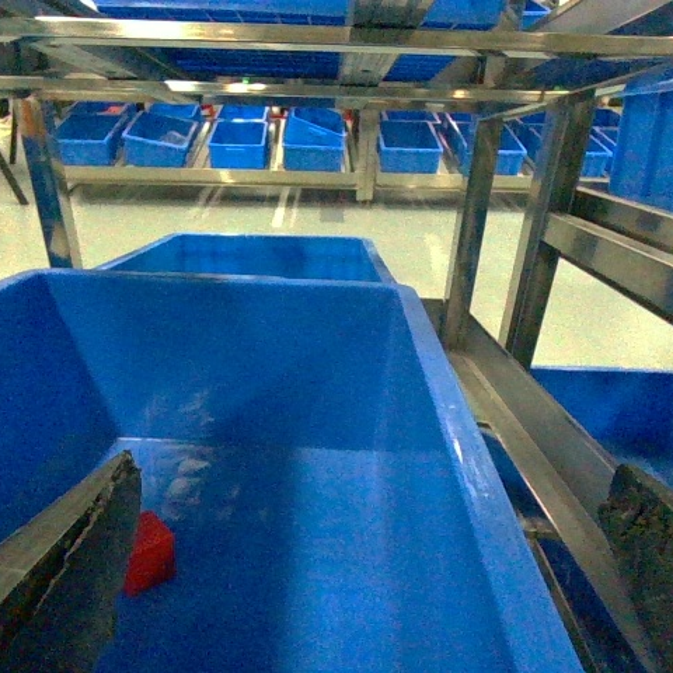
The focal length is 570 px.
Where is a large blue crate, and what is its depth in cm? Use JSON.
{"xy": [316, 258], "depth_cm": 94.7}
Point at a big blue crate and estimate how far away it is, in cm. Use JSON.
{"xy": [377, 547], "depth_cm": 43.6}
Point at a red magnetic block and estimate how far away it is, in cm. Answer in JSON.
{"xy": [150, 567], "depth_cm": 37.9}
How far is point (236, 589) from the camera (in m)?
0.392
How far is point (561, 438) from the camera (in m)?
0.589
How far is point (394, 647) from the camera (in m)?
0.350
